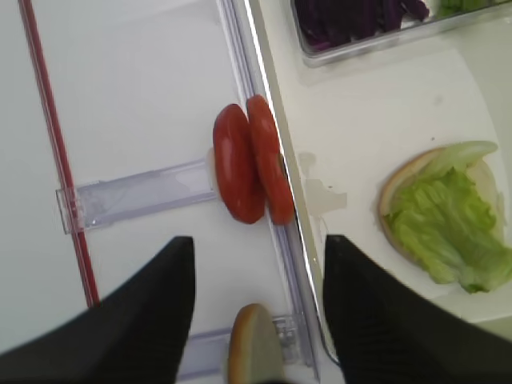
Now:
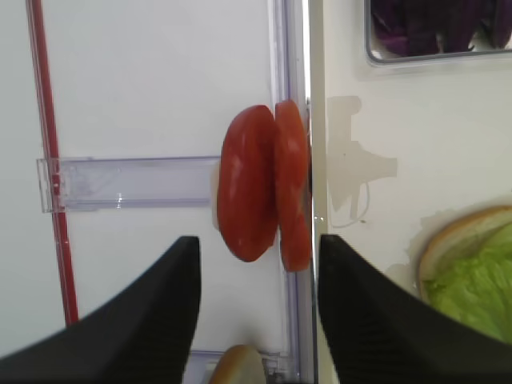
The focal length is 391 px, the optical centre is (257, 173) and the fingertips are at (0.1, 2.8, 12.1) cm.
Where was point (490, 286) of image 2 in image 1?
[429, 204]
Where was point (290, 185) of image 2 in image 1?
[268, 153]
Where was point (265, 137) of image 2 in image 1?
[242, 128]
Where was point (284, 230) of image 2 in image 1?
[270, 188]
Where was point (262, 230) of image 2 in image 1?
[253, 202]
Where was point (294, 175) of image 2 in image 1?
[269, 145]
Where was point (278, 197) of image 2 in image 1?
[260, 168]
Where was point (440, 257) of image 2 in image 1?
[391, 196]
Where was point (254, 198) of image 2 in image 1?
[243, 169]
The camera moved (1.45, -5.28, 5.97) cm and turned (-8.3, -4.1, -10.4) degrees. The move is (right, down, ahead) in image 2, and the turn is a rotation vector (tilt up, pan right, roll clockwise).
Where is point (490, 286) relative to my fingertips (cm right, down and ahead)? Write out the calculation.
Match in image 1: (429, 204)
Lens distortion: small
Corrected for the turn = (429, 204) rotated by (8.3, 4.1, 10.4) degrees = (458, 182)
Parallax in y = 182 - 286 = -104 px
Pixels from centre = 182 - 173 = 9 px
Depth = (focal length × move down - pixels from centre × move ahead) / parallax = (391 × (-5.28) - 9 × 5.97) / (-104) = (-2064.48 - 53.73) / (-104) = -2118.21 / (-104) = 20.4 cm
Right of the camera = (x - centre x) × depth / focal length = (490 - 257) × 20.4 / 391 = 12.2 cm
Down from the camera = (y - centre y) × depth / focal length = (286 - 173) × 20.4 / 391 = 5.9 cm
From the fingertips = (right, down, depth) - fingertips = (12.2, 5.9, 20.4) - (0.1, 2.8, 12.1) = (12.1, 3.1, 8.3) cm
Between the fingers? no
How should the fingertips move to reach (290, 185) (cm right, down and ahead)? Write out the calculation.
Match in image 1: (268, 153)
Lens distortion: small
Corrected for the turn = (268, 153) rotated by (8.3, 4.1, 10.4) degrees = (305, 100)
Parallax in y = 100 - 185 = -85 px
Pixels from centre = 100 - 173 = -73 px
Depth = (focal length × move down - pixels from centre × move ahead) / parallax = (391 × (-5.28) - (-73) × 5.97) / (-85) = (-2064.48 - (-435.81)) / (-85) = -1628.67 / (-85) = 19.2 cm
Right of the camera = (x - centre x) × depth / focal length = (290 - 257) × 19.2 / 391 = 1.6 cm
Down from the camera = (y - centre y) × depth / focal length = (185 - 173) × 19.2 / 391 = 0.6 cm
From the fingertips = (right, down, depth) - fingertips = (1.6, 0.6, 19.2) - (0.1, 2.8, 12.1) = (1.5, -2.2, 7.1) cm
Between the fingers? no
